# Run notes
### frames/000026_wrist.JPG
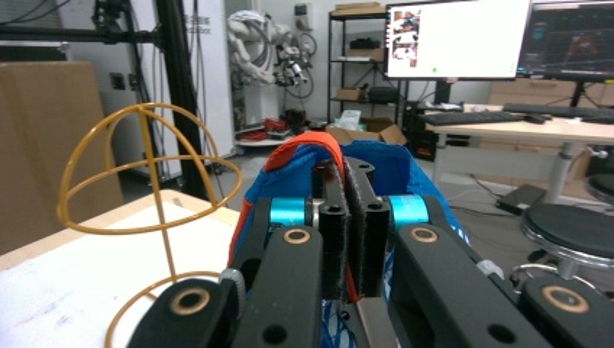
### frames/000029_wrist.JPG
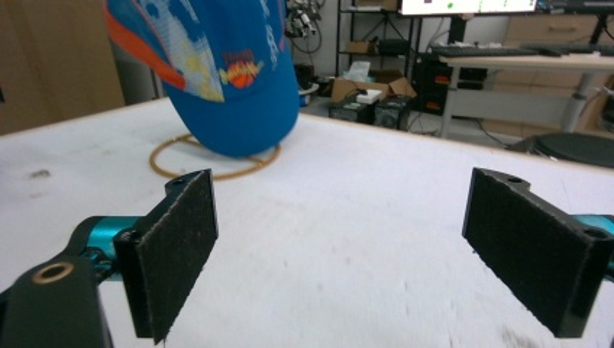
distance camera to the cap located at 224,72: 0.3 metres.
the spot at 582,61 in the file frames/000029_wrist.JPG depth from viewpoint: 1.2 metres.
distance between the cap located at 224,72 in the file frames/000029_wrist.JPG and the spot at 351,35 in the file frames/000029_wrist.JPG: 3.3 metres.
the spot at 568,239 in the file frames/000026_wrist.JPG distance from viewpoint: 0.9 metres.
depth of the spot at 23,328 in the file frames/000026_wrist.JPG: 0.4 metres.
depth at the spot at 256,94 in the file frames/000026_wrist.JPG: 3.0 metres.
